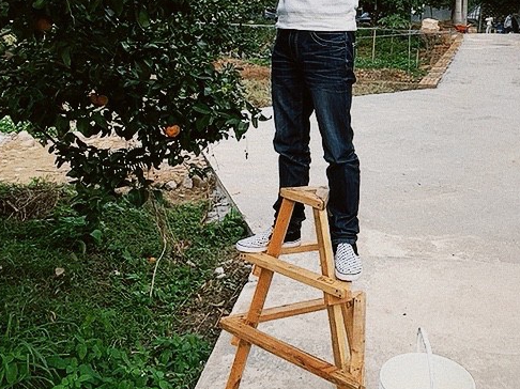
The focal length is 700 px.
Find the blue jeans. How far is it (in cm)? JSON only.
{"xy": [332, 105], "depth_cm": 252.2}
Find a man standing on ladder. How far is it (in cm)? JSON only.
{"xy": [315, 9], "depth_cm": 251.8}
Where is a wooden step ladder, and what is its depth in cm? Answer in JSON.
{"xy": [327, 300], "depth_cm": 198.3}
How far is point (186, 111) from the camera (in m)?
2.22
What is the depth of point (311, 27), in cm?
251.8
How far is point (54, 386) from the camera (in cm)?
213.5
